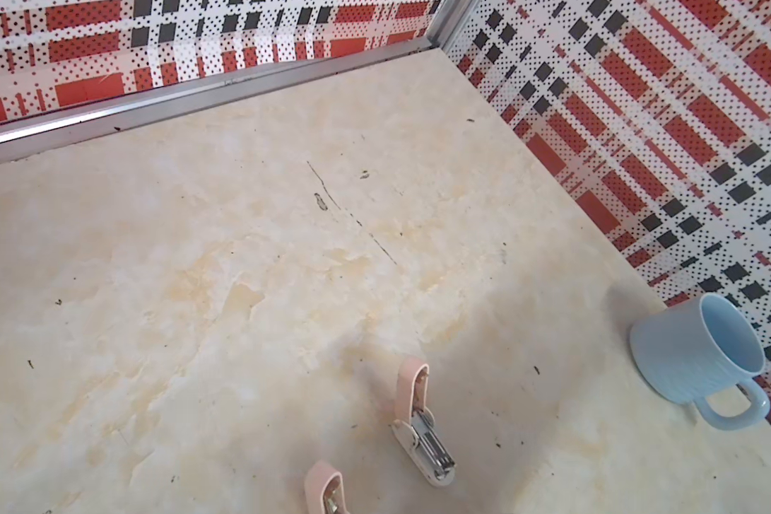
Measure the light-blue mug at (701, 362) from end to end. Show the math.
Physical size: about 14.6 cm
Edge pixels: (678, 304), (729, 430)
Apparent size = sqrt((729 - 678)^2 + (430 - 304)^2) = 136 px
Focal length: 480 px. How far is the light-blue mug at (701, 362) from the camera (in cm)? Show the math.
Distance from the camera = focal length * physical size / apparent size = 480 * 14.6 / 136 = 51.5 cm
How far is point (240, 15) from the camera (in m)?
0.544
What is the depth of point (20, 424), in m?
0.322
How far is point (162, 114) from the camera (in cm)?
49.7
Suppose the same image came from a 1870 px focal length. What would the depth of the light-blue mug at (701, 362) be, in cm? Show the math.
Distance from the camera = focal length * physical size / apparent size = 1870 * 14.6 / 136 = 200.8 cm
